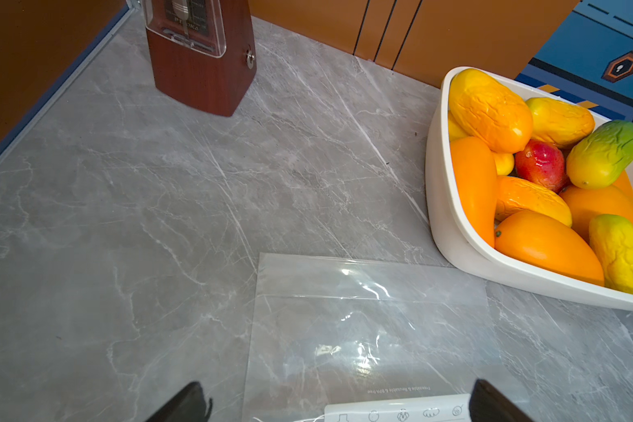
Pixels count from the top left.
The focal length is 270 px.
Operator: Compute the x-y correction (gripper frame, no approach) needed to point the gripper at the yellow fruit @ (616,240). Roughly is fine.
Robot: 0.31 m to the right, then 0.05 m down
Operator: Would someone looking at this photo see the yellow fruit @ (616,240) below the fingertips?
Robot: no
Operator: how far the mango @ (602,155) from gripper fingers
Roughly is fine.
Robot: 0.41 m
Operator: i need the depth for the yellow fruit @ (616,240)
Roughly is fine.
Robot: 0.31 m
